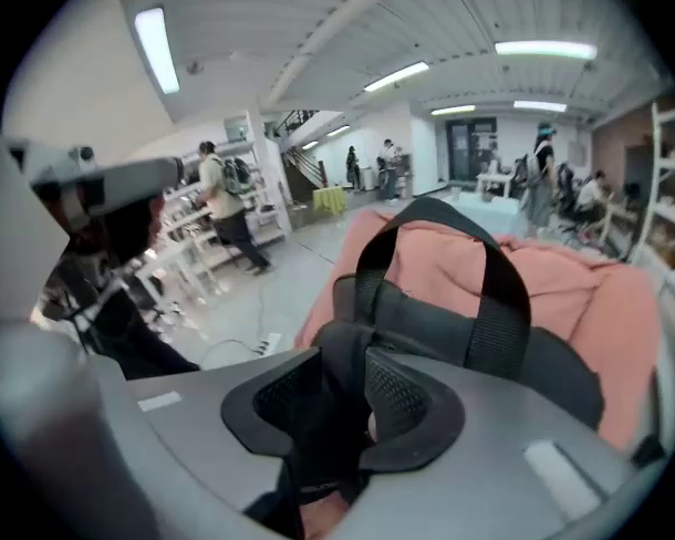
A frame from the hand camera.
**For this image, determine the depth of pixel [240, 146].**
238.9 centimeters, roughly.

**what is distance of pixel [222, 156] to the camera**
240.8 centimeters or so.

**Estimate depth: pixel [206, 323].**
Approximately 150.4 centimeters.

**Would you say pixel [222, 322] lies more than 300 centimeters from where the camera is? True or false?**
false

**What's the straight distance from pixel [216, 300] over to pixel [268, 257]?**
I'd say 109.0 centimeters.

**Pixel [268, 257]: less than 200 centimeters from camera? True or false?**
false

